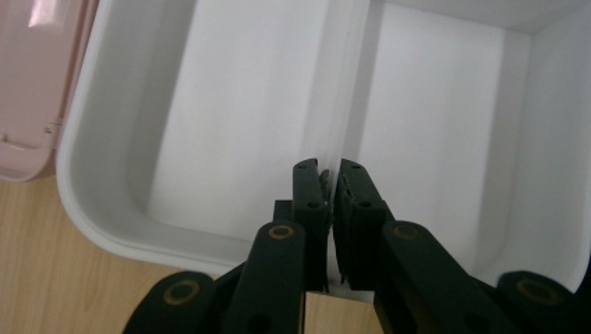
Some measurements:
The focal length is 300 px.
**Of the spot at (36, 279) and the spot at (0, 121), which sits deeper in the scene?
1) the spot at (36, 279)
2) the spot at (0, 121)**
1

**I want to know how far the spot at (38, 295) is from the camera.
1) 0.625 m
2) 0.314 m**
2

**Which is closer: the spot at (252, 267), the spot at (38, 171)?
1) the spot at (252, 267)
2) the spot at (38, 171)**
1

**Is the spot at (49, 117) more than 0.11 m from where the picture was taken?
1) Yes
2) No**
1

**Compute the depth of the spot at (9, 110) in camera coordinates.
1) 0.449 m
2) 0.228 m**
2

